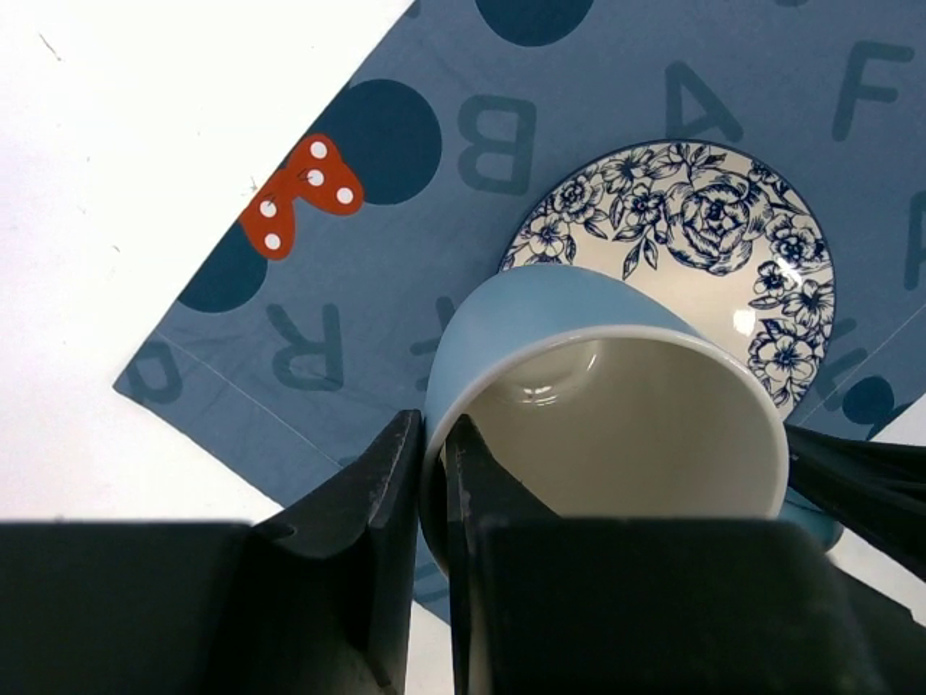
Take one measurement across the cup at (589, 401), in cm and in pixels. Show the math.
Physical span: about 7.0 cm
Endpoints: (426, 428), (750, 375)
Apparent span = sqrt((750 - 426)^2 + (428 - 375)^2) = 328 px
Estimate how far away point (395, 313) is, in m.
0.362
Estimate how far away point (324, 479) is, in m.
0.389
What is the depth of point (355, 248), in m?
0.351
